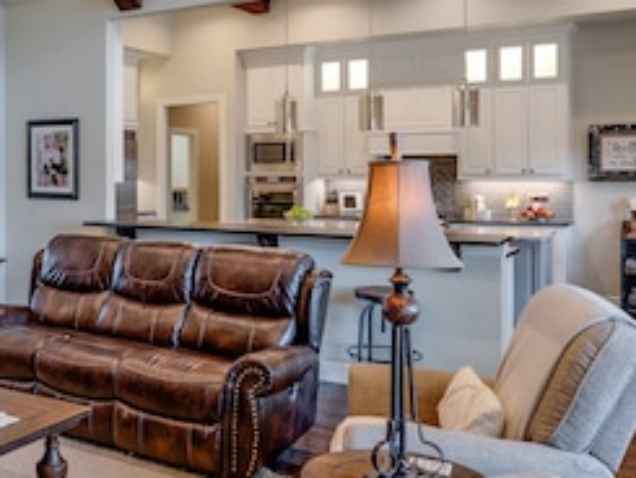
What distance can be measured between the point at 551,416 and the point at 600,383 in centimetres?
17

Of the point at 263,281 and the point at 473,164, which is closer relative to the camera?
the point at 263,281

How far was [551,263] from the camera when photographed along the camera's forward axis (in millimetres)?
7857

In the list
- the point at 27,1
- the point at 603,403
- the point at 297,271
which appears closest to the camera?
the point at 603,403

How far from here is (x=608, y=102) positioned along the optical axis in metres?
8.64

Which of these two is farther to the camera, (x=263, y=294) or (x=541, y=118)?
(x=541, y=118)

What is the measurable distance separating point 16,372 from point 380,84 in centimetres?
563

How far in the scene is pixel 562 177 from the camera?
8.51m

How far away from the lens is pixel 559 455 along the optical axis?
99.2 inches

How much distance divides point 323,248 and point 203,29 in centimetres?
413

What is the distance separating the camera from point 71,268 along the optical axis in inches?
184

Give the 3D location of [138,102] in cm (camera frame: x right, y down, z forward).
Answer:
(-207, -158, 894)

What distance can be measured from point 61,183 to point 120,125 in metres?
0.70

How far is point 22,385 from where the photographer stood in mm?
4050

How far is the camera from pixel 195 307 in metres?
4.35

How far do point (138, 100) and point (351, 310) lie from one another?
15.1 ft

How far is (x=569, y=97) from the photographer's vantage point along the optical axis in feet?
27.5

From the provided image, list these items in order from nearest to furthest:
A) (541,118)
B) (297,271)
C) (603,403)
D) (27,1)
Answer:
1. (603,403)
2. (297,271)
3. (27,1)
4. (541,118)

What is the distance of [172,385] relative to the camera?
3671 mm

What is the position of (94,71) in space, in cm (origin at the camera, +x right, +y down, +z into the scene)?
(-183, -138, 625)

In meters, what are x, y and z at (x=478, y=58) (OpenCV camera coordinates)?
(1.55, -1.85, 8.49)

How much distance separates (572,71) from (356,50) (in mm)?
2054

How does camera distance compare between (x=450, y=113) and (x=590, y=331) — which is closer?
(x=590, y=331)
